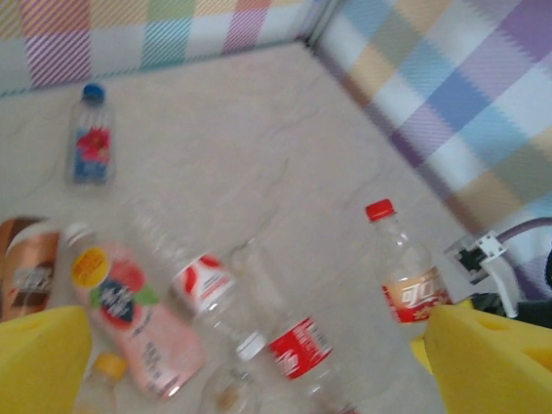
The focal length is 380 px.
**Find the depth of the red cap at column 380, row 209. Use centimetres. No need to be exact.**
40cm

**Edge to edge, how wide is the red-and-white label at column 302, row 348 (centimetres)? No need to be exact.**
6cm

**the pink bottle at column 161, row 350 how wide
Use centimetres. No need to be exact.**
6cm

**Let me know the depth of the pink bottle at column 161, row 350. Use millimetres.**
368mm

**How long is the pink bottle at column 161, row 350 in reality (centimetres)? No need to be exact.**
20cm

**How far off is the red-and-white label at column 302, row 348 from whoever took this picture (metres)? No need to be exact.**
0.42m

